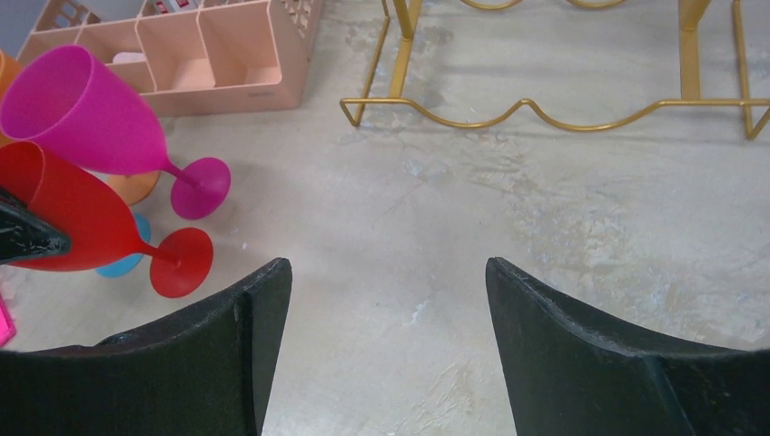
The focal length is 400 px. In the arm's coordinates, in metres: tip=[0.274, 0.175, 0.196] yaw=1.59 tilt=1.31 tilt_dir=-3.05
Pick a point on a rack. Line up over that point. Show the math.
Rack: at (225, 50)
Going straight down, the gripper lands at: (451, 333)
Offset right in the image: about -0.225 m
Offset up in the image: about 0.306 m
Image right, in the arm's axes = (cos(yaw), sin(yaw)) = (cos(1.59), sin(1.59)) = (-0.019, 1.000)
Image up, in the arm's axes = (-sin(yaw), cos(yaw)) = (-1.000, -0.019)
Move = offset right * image right + offset up * image up = -0.225 * (-0.019, 1.000) + 0.306 * (-1.000, -0.019) = (-0.302, -0.231) m
Goal = tip + move = (0.274, 0.175) + (-0.302, -0.231) = (-0.028, -0.056) m
Length of the move = sqrt((-0.302)^2 + (-0.231)^2) = 0.380 m
Lined up to begin with (within 0.02 m)? 0.380 >= 0.02, so no
